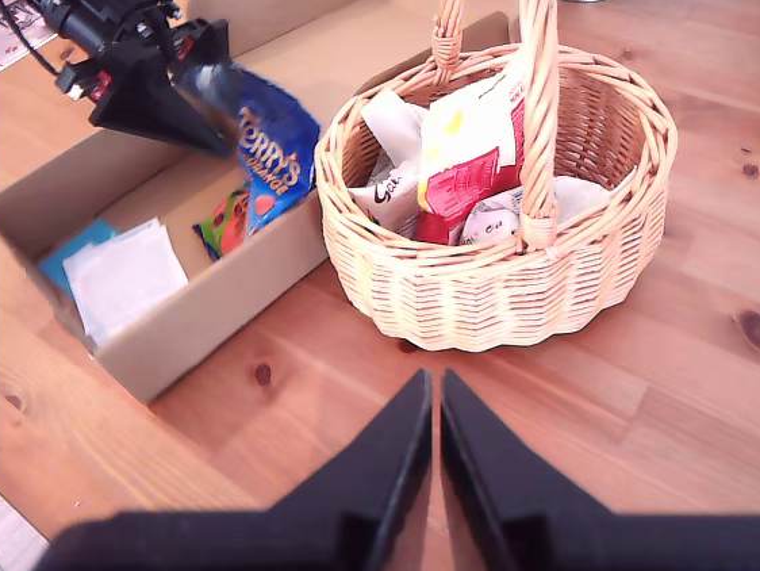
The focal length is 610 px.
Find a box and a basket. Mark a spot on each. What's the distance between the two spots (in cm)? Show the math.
Box: pixel (327, 14), depth ≈ 60.1 cm
Basket: pixel (529, 287), depth ≈ 32.9 cm
Difference across the image ≈ 29.7 cm
Depth difference = 60.1 - 32.9 = 27.2 cm
Distance = √(difference across the image² + depth difference²) = √(29.7² + 27.2²) = 40.3 cm
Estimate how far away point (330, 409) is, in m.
0.401
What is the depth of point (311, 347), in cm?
43.1
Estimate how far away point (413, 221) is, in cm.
38.4
